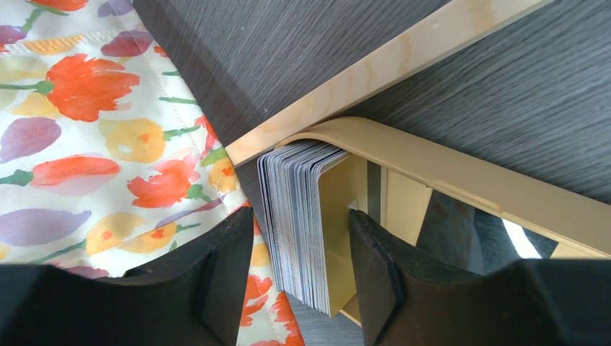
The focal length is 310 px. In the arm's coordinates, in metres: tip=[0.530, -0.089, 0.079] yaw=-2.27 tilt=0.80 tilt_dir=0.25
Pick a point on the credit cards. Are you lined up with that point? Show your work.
Credit cards: at (300, 223)
Going straight down, the gripper lands at: (300, 212)
Gap right in the image ~ 0.000 m
Gap up in the image ~ -0.005 m
Image right, in the arm's axes = (cos(yaw), sin(yaw)) = (cos(-2.27), sin(-2.27)) = (-0.644, -0.765)
Image up, in the arm's axes = (-sin(yaw), cos(yaw)) = (0.765, -0.644)
Move = gap right * image right + gap up * image up = 0.000 * (-0.644, -0.765) + (-0.005) * (0.765, -0.644) = (-0.004, 0.003) m
Target = tip + move = (0.530, -0.089) + (-0.004, 0.003) = (0.526, -0.086) m
Length of the move = sqrt((-0.004)**2 + 0.003**2) = 0.005 m
Lined up (within 0.02 m)? 0.005 < 0.02, so yes
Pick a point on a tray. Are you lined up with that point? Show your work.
Tray: at (468, 180)
Going straight down, the gripper lands at: (300, 212)
Gap right in the image ~ 0.063 m
Gap up in the image ~ 0.026 m
Image right, in the arm's axes = (cos(yaw), sin(yaw)) = (cos(-2.27), sin(-2.27)) = (-0.644, -0.765)
Image up, in the arm's axes = (-sin(yaw), cos(yaw)) = (0.765, -0.644)
Move = gap right * image right + gap up * image up = 0.063 * (-0.644, -0.765) + 0.026 * (0.765, -0.644) = (-0.021, -0.065) m
Target = tip + move = (0.530, -0.089) + (-0.021, -0.065) = (0.509, -0.154) m
Length of the move = sqrt((-0.021)**2 + (-0.065)**2) = 0.068 m
Lined up (within 0.02 m)? 0.068 >= 0.02, so no
